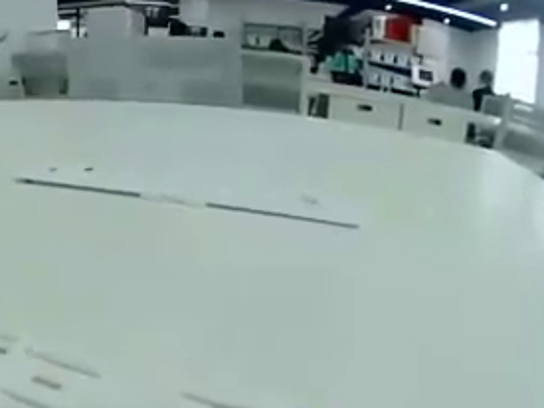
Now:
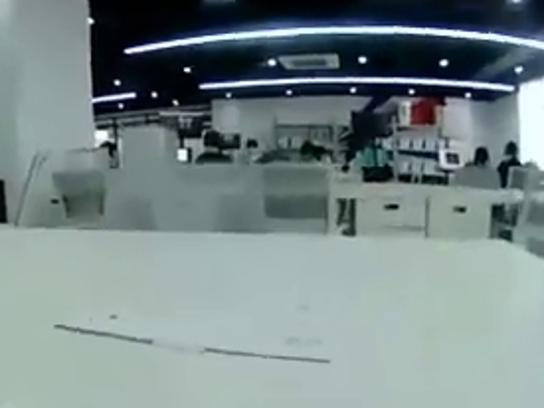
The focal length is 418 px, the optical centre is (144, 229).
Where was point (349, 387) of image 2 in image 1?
[385, 256]
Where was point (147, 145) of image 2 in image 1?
[113, 24]
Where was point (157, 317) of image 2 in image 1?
[140, 174]
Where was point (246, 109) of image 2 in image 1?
[215, 5]
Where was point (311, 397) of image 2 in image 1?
[346, 262]
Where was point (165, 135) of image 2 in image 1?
[132, 16]
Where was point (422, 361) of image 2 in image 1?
[451, 240]
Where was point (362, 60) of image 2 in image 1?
out of view
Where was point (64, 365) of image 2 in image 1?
[32, 221]
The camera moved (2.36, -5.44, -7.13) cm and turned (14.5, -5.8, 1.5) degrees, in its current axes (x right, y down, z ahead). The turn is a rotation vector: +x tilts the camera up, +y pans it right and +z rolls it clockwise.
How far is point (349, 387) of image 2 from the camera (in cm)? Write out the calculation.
Match in image 1: (385, 256)
Lens distortion: too large to triangulate
Depth ~ 29.2 cm
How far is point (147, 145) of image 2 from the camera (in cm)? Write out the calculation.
Match in image 1: (113, 24)
Lens distortion: too large to triangulate
Depth ~ 249.9 cm
